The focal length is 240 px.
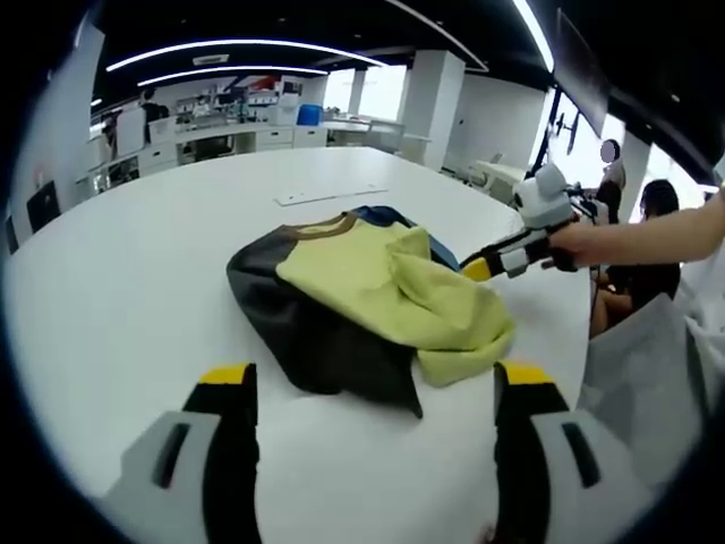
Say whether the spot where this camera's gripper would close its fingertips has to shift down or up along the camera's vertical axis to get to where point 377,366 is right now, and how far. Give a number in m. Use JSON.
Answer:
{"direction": "down", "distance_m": 0.035}

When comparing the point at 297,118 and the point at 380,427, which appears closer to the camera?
the point at 380,427

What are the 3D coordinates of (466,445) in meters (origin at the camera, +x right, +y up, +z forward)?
(0.079, -0.152, 0.148)

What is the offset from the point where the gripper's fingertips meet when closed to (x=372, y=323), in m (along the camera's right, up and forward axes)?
(0.002, -0.002, 0.089)

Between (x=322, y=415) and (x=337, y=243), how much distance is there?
0.786ft

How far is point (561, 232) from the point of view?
0.23 meters

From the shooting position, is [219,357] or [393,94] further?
[393,94]

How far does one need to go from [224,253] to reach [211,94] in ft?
21.47

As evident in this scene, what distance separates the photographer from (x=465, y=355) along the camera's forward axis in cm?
20.9

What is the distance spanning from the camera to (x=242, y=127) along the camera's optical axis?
76.19 inches

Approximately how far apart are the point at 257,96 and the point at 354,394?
712.1cm

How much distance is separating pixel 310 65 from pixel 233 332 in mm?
8089

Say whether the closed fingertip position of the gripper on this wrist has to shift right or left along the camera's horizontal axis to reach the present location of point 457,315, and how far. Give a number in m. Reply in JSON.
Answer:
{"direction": "right", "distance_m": 0.087}

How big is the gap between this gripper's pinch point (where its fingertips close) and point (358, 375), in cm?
7.3

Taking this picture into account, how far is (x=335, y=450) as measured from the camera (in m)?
0.14

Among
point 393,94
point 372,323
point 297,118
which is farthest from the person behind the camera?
point 393,94

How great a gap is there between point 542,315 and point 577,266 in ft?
0.32

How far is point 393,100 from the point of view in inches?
193.78

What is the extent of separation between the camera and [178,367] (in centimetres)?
15.3

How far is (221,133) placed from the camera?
166.6cm

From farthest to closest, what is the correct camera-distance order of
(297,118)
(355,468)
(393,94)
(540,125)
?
(393,94)
(540,125)
(297,118)
(355,468)

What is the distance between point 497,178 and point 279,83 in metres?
6.56

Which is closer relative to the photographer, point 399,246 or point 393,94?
point 399,246

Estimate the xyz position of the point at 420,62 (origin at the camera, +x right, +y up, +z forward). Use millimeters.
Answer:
(939, 3932, 3314)

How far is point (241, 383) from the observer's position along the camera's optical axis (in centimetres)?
7.8

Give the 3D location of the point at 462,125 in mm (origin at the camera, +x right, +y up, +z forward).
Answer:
(2032, 3161, 4431)

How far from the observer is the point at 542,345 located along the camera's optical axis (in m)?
0.25
